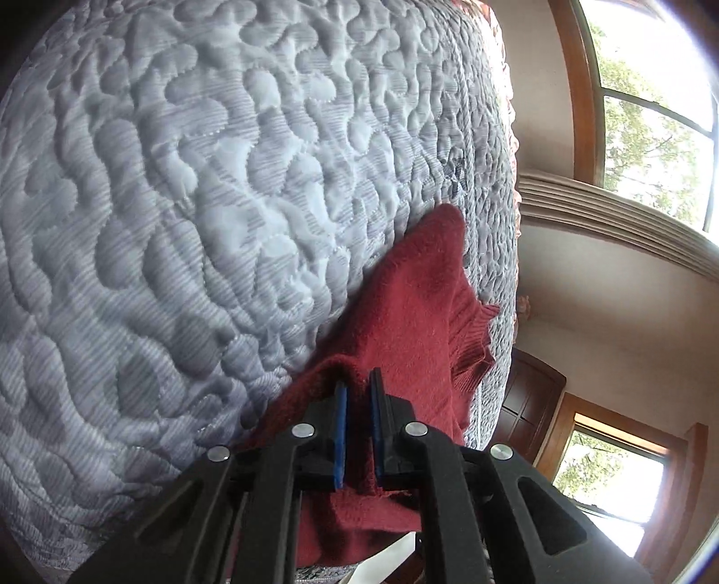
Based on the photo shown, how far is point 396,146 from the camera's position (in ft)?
0.499

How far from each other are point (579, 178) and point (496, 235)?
5.057 feet

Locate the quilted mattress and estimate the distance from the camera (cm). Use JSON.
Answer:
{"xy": [180, 202], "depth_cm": 7.3}

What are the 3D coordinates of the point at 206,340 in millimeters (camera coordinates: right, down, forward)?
(-53, 12, 84)

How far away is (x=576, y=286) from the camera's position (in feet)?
5.059

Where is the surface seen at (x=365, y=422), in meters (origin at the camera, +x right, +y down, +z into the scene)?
(0.002, 0.051, 0.112)

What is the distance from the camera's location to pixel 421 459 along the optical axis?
7.0 centimetres

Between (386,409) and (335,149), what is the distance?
0.388 feet

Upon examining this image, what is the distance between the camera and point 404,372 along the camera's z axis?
7.99 inches

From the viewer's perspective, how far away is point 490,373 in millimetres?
444

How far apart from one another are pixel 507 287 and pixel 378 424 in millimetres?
370

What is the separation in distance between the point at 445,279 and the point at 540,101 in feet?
5.476

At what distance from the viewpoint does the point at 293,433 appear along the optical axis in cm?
7.7

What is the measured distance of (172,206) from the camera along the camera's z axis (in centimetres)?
7.1

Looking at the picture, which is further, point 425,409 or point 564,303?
point 564,303

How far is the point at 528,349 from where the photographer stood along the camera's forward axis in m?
1.815

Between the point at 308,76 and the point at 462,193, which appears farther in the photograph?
the point at 462,193

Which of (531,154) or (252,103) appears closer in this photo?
(252,103)
